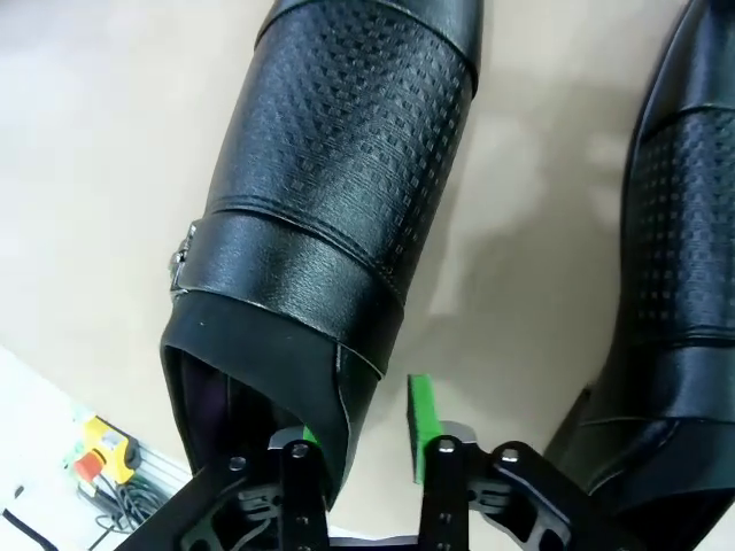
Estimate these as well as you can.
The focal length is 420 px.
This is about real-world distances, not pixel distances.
the point at x=426, y=346 to the point at x=657, y=452 dist: 11.9 centimeters
the point at x=70, y=394 or the point at x=169, y=141 in front: The point at x=169, y=141
estimated 3D distance, the point at x=144, y=95 to the point at x=670, y=23: 25.2 centimeters
measured depth of the point at x=657, y=452: 8.8 centimeters
lens-to-point at x=374, y=311 distance: 11.9 centimeters
the point at x=144, y=95 depth estimate: 18.4 centimeters
